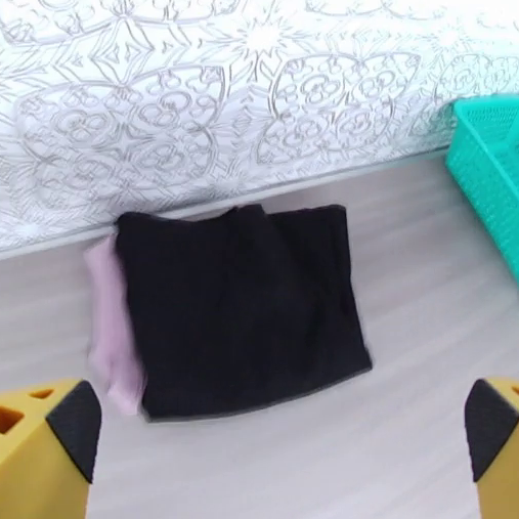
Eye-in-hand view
For alignment with the cloth at pixel [114, 358], what lateral step should the arm take? Tell me briefly. Answer: Roughly 15.5cm left for the cloth at pixel [114, 358].
For alignment with the black garment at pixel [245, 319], what lateral step should the arm take? Tell me briefly. Answer: Roughly 2.5cm left for the black garment.
Forward gap along the tool axis between gripper tips and the black garment? Tell me briefly. Answer: I'd say 23.0cm.
How much farther forward along the tool axis is the cloth at pixel [114, 358] than the fingertips? Tell me briefly. Answer: 21.1cm from the fingertips.
